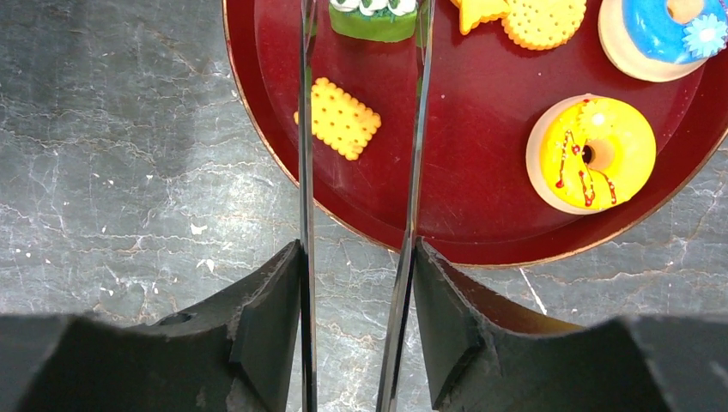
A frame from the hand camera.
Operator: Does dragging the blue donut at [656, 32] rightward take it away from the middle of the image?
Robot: yes
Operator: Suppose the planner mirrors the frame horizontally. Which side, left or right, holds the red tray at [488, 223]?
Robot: left
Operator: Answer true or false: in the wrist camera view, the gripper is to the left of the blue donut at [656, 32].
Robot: true
